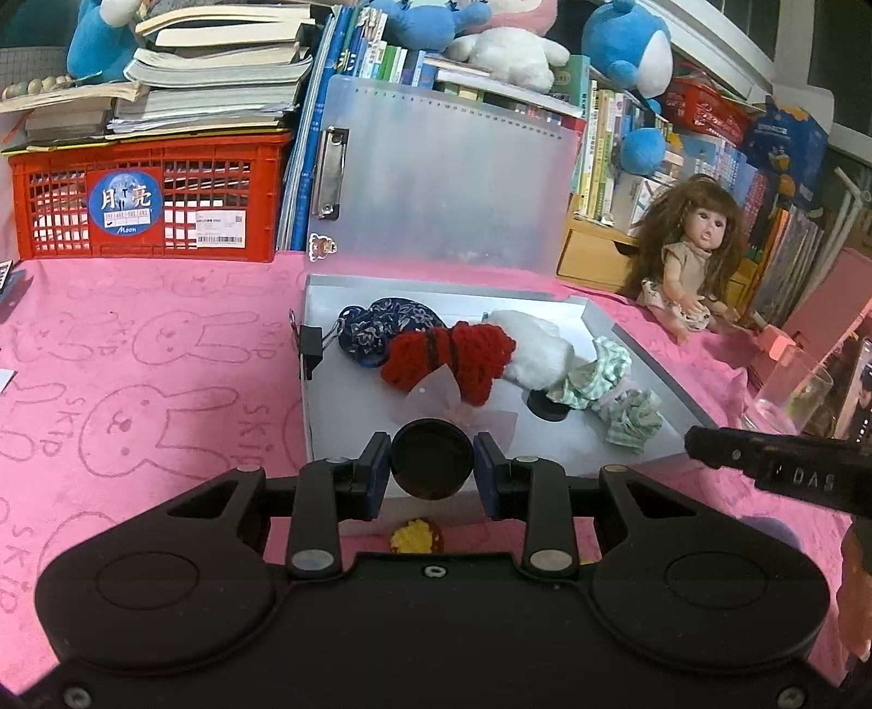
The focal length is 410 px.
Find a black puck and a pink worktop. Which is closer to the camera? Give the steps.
Black puck: at (431, 461), depth ≈ 14.5 cm
Pink worktop: at (164, 355), depth ≈ 25.2 cm
Compare the depths: 14.5 < 25.2
Closer to the camera: black puck
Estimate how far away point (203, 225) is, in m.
0.38
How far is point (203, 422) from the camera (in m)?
0.21
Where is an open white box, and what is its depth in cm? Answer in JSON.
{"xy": [643, 360], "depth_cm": 34.9}
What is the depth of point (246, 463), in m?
0.20
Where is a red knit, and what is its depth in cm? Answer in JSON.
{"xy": [447, 355], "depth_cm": 26.5}
